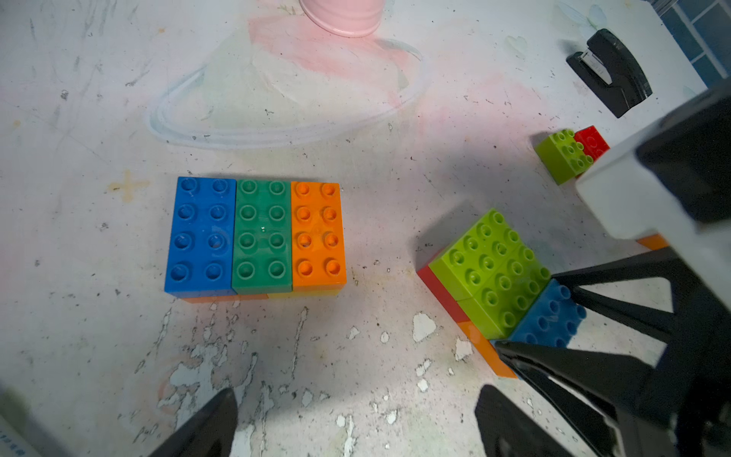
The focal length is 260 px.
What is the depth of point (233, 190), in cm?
15.5
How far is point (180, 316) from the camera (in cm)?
16.3
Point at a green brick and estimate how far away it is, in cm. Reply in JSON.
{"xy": [559, 151], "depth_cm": 26.1}
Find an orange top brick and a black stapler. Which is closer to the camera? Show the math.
Orange top brick: at (318, 245), depth ≈ 15.6 cm
Black stapler: at (607, 67), depth ≈ 32.5 cm
Comparison: 15.6 < 32.5
Answer: orange top brick
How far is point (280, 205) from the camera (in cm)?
15.3
